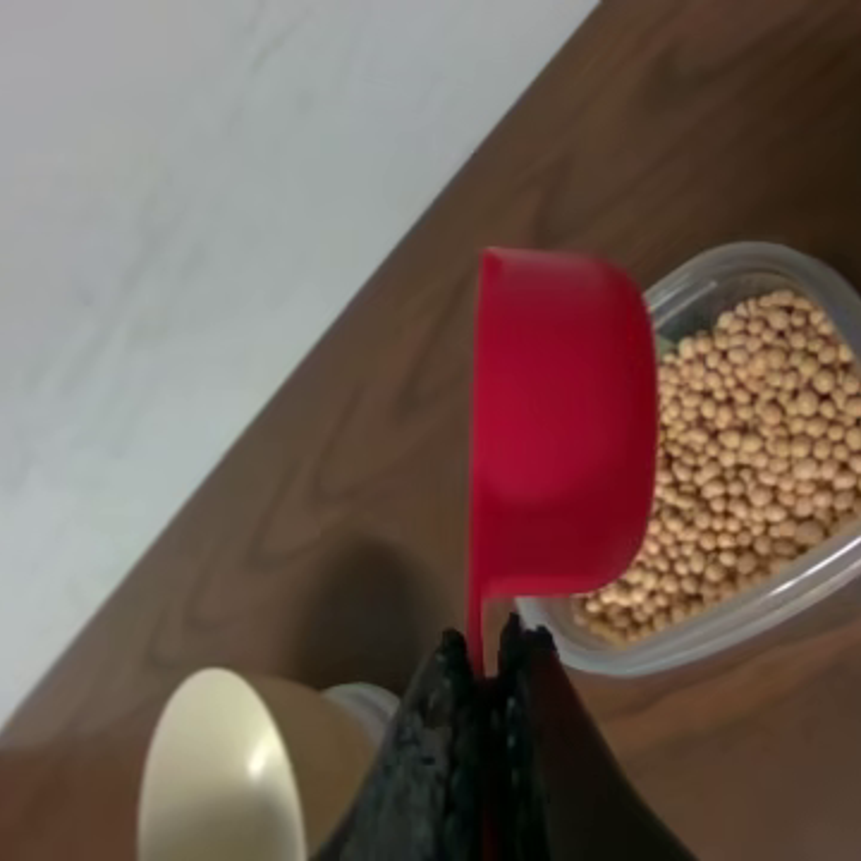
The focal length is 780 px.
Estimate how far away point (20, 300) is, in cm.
46.4
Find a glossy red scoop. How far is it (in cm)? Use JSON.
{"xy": [560, 474], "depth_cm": 9.1}
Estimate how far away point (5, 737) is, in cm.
95.5
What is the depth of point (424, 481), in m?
0.466
